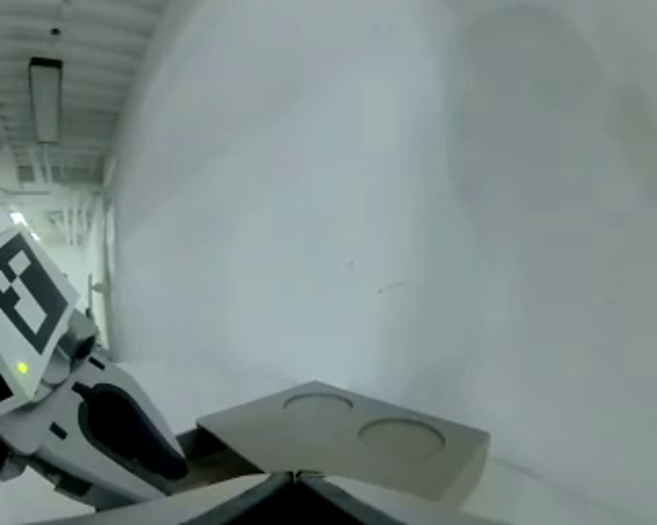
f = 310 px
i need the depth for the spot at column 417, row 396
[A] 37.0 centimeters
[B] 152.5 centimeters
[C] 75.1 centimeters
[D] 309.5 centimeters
A
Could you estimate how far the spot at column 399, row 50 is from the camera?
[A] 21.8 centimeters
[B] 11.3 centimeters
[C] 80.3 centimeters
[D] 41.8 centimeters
D
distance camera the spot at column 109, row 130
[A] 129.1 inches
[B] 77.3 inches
A
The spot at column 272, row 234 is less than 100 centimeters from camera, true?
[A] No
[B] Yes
B
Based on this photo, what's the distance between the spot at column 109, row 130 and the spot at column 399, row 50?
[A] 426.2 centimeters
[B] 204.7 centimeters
A
